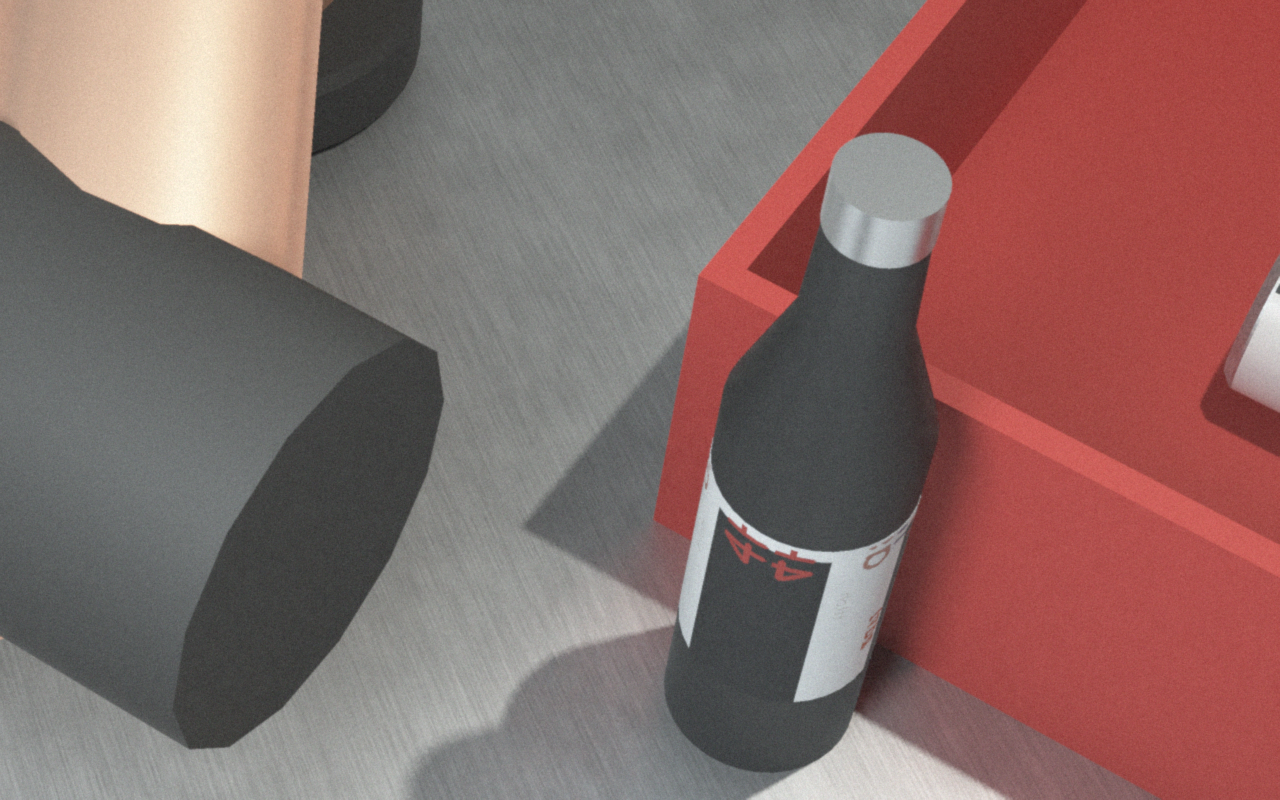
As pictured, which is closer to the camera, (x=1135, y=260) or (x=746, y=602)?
(x=746, y=602)

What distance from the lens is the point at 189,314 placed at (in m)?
0.581

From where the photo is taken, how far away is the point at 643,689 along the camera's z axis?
83.0 centimetres

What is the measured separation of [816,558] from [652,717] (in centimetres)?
11.8

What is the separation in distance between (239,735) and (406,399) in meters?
0.088

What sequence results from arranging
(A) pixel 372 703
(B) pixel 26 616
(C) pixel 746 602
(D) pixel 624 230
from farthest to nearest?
(D) pixel 624 230 → (A) pixel 372 703 → (C) pixel 746 602 → (B) pixel 26 616

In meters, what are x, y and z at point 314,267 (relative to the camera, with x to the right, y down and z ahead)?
(-0.113, -0.046, 0.925)

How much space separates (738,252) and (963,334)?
0.559ft

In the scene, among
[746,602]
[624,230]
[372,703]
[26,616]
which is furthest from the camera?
[624,230]

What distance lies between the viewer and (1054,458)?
75.0 cm

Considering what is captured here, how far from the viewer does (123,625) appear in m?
0.572

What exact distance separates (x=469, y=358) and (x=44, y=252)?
0.328 meters

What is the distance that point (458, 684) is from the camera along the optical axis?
82.4 centimetres

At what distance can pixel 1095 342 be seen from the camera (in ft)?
3.075

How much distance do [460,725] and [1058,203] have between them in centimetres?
31.5

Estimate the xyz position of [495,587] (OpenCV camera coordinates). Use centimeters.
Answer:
(-4.6, 5.9, 84.8)

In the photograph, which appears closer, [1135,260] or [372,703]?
[372,703]

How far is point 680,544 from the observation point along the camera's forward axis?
0.866m

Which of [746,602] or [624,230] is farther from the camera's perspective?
[624,230]

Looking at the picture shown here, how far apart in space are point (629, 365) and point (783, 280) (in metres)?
0.099

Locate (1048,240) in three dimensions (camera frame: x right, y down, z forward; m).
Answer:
(0.148, -0.058, 0.966)

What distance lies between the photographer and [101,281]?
1.916 feet

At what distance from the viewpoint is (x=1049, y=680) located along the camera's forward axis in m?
0.816
